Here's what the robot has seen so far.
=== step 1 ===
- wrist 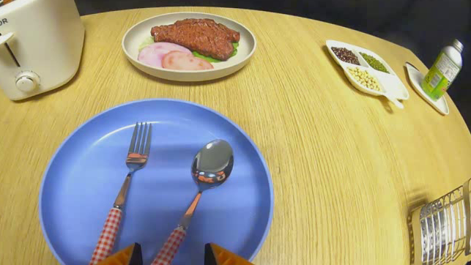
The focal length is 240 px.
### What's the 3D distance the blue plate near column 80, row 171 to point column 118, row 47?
10.6 in.

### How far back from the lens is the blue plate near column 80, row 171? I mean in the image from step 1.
7.8 in.

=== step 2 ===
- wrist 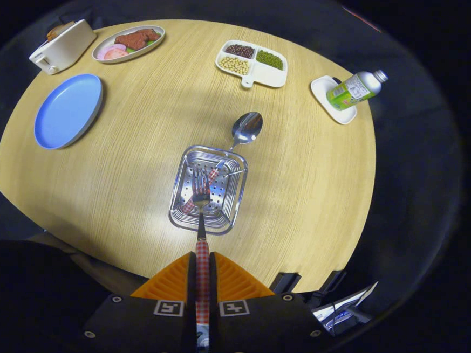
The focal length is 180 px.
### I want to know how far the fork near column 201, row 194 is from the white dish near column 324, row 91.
15.8 in.

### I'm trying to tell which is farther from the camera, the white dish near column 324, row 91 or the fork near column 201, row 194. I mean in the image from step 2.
The white dish.

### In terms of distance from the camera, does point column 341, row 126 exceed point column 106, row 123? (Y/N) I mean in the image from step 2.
Y.

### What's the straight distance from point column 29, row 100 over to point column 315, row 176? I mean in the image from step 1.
16.1 in.

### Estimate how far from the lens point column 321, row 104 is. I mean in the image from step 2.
13.6 in.

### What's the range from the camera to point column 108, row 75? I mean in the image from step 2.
10.3 in.

